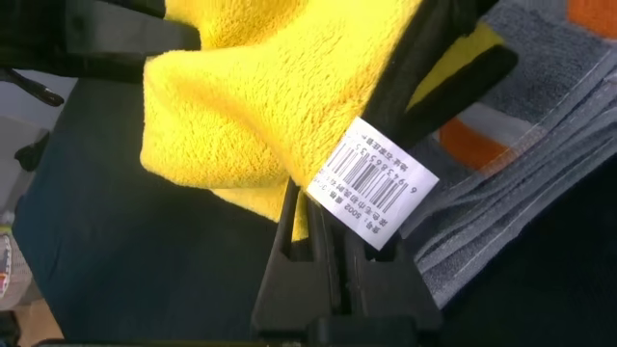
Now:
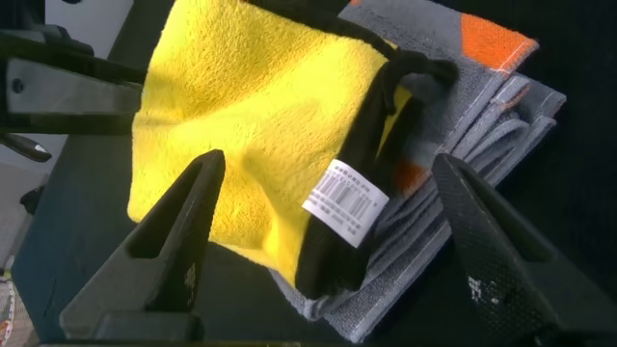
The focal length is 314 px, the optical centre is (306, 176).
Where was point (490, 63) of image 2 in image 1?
[607, 32]
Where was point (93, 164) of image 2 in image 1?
[100, 122]
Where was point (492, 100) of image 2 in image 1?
[606, 78]
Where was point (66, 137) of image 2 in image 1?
[69, 92]
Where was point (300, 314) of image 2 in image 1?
hidden
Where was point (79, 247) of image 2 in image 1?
[85, 209]
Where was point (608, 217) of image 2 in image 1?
out of view
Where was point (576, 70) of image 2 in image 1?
out of view
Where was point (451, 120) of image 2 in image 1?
[551, 96]
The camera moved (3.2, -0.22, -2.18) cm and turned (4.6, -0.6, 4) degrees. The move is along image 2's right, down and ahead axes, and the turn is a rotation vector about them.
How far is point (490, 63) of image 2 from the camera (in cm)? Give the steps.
Same point in image 1: (607, 32)
Lens distortion: small
With the camera's turn undone = (607, 32) rotated by (-4.6, 0.6, -4) degrees = (593, 40)
Disparity in x = 593 − 490 = 103 px
Pixels from centre = 593 − 306 = 287 px
Depth = (focal length × move right − pixels from centre × move ahead) / disparity = (314 × 3.2 − 287 × (-2.18)) / 103 = (1004.8 − (-625.66)) / 103 = 1630.46 / 103 = 15.8 cm
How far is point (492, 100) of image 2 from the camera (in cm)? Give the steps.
Same point in image 1: (606, 78)
Lens distortion: small
With the camera's turn undone = (606, 78) rotated by (-4.6, 0.6, -4) degrees = (598, 84)
Disparity in x = 598 − 492 = 106 px
Pixels from centre = 598 − 306 = 292 px
Depth = (focal length × move right − pixels from centre × move ahead) / disparity = (314 × 3.2 − 292 × (-2.18)) / 106 = (1004.8 − (-636.56)) / 106 = 1641.36 / 106 = 15.5 cm
